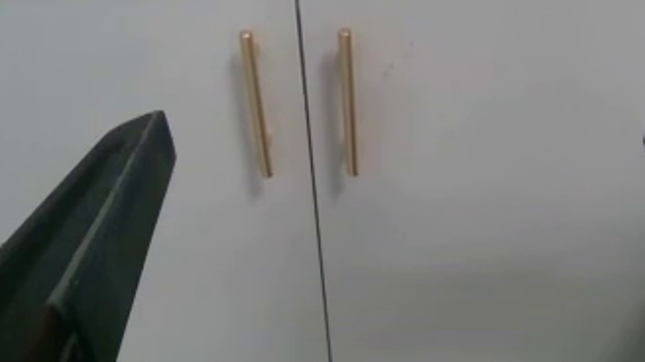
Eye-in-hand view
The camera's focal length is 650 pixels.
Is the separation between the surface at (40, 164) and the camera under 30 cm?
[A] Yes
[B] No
[B] No
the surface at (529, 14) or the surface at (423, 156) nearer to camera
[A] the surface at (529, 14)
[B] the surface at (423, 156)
[A] the surface at (529, 14)
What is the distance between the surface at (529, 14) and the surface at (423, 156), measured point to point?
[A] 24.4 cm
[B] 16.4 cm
[B] 16.4 cm
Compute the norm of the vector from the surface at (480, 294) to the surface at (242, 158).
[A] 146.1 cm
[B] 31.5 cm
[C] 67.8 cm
[B] 31.5 cm
